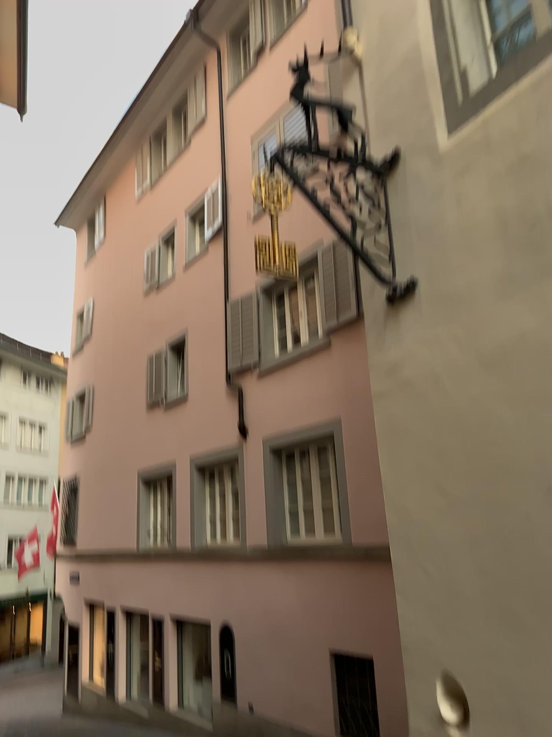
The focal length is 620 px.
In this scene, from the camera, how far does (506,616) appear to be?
2.94m

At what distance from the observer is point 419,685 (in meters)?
3.46

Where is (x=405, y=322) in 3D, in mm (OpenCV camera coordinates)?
(791, -271, 3793)

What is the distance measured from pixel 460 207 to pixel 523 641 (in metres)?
2.22

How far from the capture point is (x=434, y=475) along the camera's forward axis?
11.4 ft

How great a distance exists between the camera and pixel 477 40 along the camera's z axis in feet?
11.9

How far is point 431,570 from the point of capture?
11.3ft

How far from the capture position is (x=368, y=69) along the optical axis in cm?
427

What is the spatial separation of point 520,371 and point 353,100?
237cm

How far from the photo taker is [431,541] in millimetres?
3451

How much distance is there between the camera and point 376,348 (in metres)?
4.03

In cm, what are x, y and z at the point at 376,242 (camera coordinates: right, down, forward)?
(66, -82, 406)

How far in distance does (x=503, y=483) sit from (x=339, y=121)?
2442 millimetres

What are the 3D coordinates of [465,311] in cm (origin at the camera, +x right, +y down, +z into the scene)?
(102, -30, 331)

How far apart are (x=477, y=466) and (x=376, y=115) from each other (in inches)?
95.7

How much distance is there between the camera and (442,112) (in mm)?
3576
